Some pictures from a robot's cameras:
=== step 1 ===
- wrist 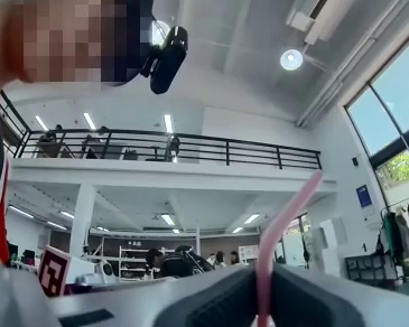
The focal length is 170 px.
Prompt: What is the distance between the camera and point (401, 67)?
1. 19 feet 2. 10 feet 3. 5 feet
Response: 3. 5 feet

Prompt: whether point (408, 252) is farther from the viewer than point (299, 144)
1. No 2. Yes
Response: 1. No

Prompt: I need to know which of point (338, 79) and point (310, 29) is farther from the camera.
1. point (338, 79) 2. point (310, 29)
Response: 1. point (338, 79)

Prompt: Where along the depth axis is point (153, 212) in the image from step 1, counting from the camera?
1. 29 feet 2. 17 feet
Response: 2. 17 feet

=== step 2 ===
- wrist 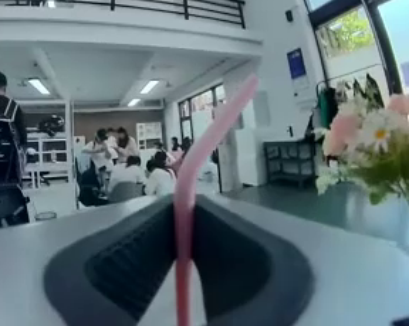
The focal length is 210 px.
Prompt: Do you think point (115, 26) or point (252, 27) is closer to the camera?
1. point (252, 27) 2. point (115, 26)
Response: 2. point (115, 26)

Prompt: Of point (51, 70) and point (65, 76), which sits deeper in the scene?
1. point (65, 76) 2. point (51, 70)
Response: 1. point (65, 76)

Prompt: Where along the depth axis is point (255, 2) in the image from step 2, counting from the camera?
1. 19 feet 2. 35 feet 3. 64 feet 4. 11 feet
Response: 4. 11 feet

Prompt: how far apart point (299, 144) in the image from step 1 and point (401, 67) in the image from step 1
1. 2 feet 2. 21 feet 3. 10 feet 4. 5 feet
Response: 3. 10 feet

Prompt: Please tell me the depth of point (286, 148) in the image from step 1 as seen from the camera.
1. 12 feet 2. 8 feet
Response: 1. 12 feet

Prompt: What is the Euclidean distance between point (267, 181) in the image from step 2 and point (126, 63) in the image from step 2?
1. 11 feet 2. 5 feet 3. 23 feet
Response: 1. 11 feet

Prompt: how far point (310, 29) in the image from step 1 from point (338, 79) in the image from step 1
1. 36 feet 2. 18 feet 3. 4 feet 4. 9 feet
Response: 3. 4 feet

